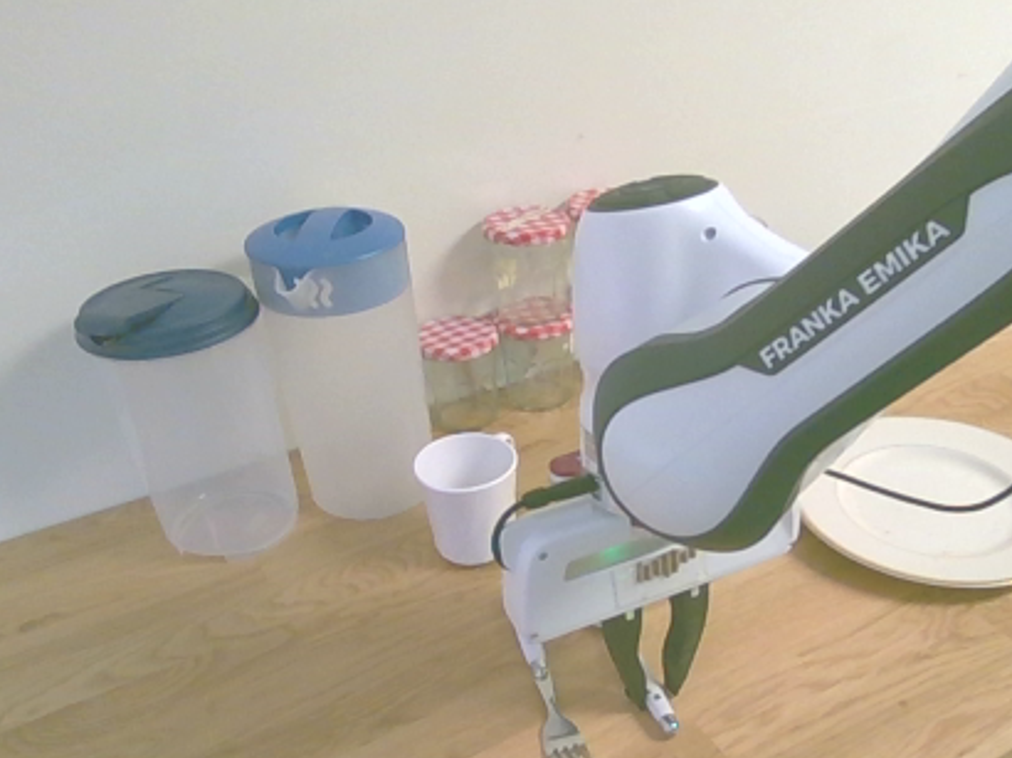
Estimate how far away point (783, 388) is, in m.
0.36
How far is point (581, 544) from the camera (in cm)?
55.6
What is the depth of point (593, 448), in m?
0.54
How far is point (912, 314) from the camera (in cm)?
32.9
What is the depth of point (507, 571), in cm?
56.7
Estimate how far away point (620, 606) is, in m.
0.60
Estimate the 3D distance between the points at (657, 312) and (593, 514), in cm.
13.2
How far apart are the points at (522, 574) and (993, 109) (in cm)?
34.1
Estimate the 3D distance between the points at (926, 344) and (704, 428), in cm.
9.1
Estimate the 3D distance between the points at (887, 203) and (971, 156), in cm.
3.0
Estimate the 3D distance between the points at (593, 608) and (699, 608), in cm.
8.8
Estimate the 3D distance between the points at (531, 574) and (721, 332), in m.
0.23
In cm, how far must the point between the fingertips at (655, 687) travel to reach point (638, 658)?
5.0
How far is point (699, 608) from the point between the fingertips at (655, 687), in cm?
7.5
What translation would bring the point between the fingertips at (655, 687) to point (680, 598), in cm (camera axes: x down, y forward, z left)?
-6.6, -4.1, -1.5
